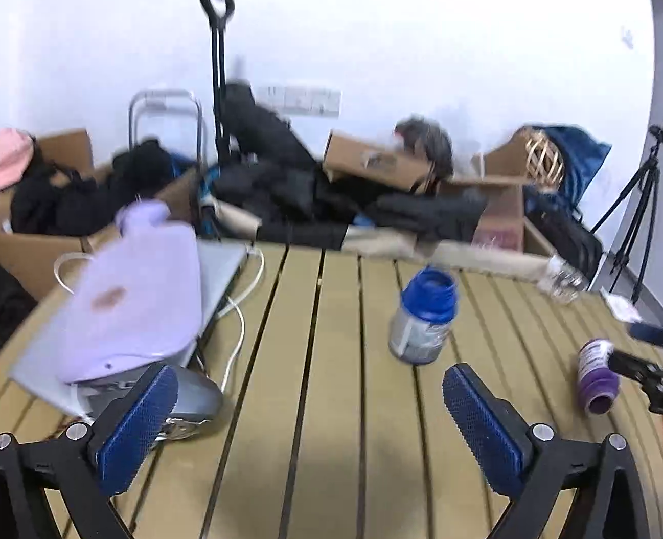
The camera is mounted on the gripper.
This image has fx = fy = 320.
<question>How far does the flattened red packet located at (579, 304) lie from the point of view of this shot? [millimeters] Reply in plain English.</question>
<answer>I can't spot any flattened red packet.</answer>
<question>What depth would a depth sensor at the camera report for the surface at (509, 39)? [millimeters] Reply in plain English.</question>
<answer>I'd estimate 678 millimetres.</answer>
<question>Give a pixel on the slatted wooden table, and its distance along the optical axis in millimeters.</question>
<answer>(312, 459), 229 millimetres</answer>
